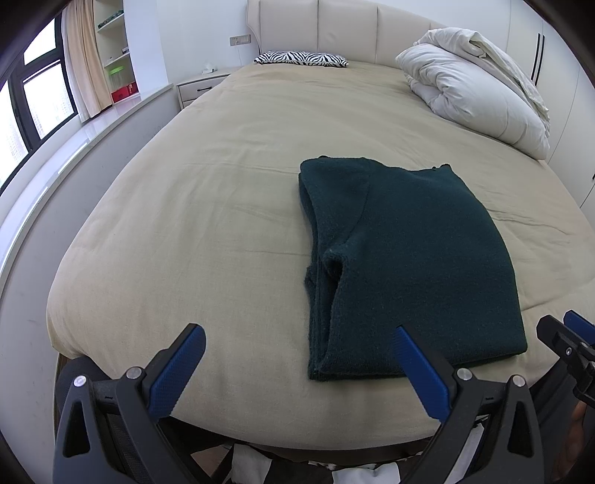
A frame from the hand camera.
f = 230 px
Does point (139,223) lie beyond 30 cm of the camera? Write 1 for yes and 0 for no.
0
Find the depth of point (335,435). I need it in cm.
around 11.8 cm
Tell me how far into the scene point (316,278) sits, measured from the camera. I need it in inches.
around 7.2 in
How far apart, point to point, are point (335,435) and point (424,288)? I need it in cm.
around 12.7 cm
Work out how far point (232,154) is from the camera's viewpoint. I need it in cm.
around 30.2 cm
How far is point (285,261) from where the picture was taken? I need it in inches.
around 7.8 in
